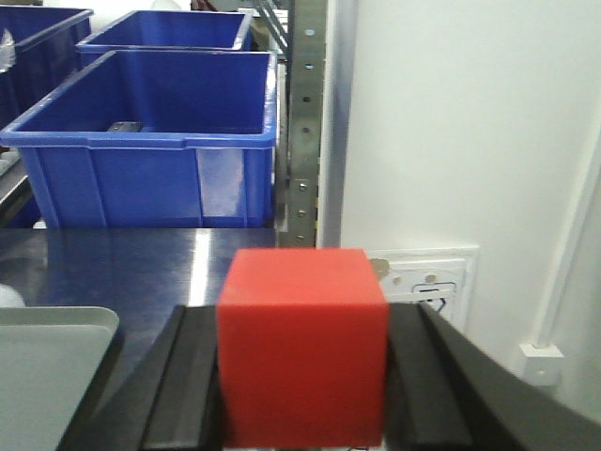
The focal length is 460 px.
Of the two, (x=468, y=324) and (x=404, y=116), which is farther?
(x=468, y=324)

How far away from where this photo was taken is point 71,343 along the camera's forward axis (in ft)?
1.370

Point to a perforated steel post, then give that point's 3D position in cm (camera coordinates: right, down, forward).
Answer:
[305,121], at (0.5, -13.5, 70.9)

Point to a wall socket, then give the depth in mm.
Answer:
(423, 277), 902 mm

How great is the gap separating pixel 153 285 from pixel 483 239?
0.631 metres

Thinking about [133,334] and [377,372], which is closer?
[377,372]

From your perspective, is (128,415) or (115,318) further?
(115,318)

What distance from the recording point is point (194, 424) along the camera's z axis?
73mm

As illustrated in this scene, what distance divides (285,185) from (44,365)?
465 mm

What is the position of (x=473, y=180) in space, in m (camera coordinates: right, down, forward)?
(0.309, -0.052, 0.838)

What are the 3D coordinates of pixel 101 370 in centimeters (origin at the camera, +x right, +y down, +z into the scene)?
(-16.8, 13.5, 39.0)

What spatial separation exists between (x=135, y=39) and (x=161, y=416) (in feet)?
4.303

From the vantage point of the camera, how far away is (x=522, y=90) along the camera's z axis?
29.07 inches

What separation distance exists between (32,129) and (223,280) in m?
0.335

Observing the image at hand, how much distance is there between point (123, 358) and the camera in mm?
406

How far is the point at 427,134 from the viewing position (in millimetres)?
804

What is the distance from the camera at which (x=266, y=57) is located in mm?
961

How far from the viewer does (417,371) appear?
0.083m

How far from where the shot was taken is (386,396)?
92mm
